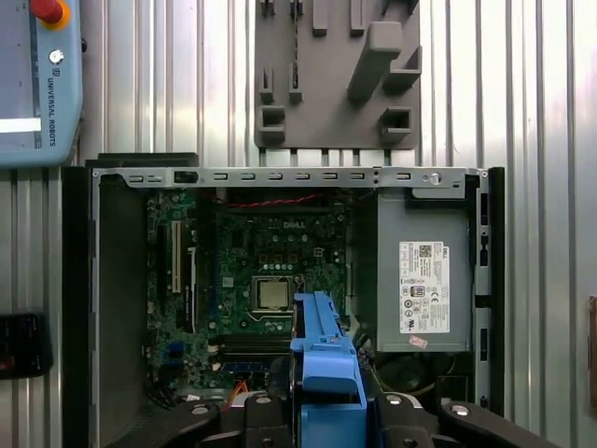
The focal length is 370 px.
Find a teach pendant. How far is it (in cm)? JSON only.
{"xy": [38, 83], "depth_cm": 42.4}
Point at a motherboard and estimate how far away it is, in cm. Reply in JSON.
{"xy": [270, 281], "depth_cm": 44.4}
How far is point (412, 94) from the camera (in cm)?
46.3
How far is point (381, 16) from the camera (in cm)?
46.0
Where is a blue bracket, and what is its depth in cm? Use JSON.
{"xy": [324, 359], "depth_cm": 12.9}
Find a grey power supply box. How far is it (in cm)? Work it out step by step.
Location: (424, 281)
Edge pixels: (414, 207), (414, 350)
Span in pixels = 350 - 207 = 143 px
Real span ≈ 12.0 cm
Depth = focal length × real span / span in pixels = 370 × 12.0 / 143 = 31.0 cm
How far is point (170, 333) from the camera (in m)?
0.447
